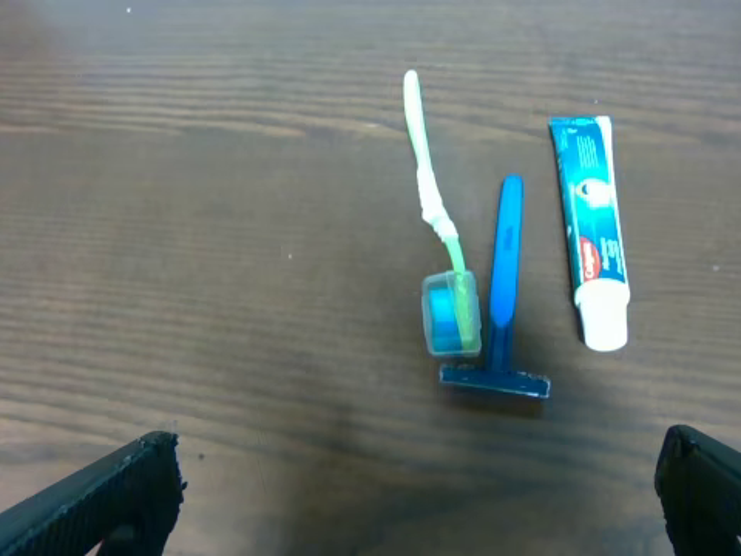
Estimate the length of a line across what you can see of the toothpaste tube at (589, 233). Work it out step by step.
Actual span ≈ 2.2 cm
Edge pixels: (567, 236), (619, 230)
Apparent span = √((619 − 567)² + (236 − 230)²) = 52 px
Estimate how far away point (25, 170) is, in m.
0.289
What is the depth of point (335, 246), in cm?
24.6
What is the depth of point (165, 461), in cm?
9.1
